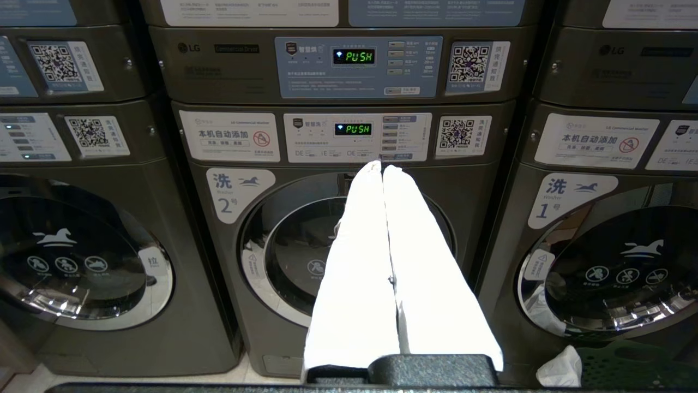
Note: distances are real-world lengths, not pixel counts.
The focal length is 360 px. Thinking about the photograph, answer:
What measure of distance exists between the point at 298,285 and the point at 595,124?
2.565ft

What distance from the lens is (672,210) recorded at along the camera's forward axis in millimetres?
793

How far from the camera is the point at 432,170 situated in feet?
2.509

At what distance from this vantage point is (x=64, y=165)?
2.462 feet

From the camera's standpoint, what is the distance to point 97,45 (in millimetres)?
621

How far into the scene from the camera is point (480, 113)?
69.3 cm

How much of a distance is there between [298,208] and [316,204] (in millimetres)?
43

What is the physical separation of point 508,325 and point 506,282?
0.185 metres

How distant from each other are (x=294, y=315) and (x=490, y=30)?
84.8 centimetres

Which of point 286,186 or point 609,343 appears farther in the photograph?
point 609,343

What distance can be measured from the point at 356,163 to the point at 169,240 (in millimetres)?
525

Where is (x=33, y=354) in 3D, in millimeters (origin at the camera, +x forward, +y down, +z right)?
(1229, 522, -1094)

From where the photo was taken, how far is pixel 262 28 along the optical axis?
58.8 centimetres

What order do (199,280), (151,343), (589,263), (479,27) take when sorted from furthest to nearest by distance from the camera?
(151,343)
(199,280)
(589,263)
(479,27)

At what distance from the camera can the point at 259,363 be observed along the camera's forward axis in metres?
1.222

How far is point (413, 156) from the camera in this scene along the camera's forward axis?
73.9 centimetres

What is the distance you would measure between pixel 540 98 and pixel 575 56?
0.090m

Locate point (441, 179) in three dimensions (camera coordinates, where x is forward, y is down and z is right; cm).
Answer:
(77.9, -5.0, 19.5)

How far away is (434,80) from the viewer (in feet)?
2.120

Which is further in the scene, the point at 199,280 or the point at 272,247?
the point at 199,280

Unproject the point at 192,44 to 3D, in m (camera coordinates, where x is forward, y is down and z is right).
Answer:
(0.608, -0.269, -0.270)

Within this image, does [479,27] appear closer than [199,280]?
Yes

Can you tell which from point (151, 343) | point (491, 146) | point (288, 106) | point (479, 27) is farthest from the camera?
point (151, 343)
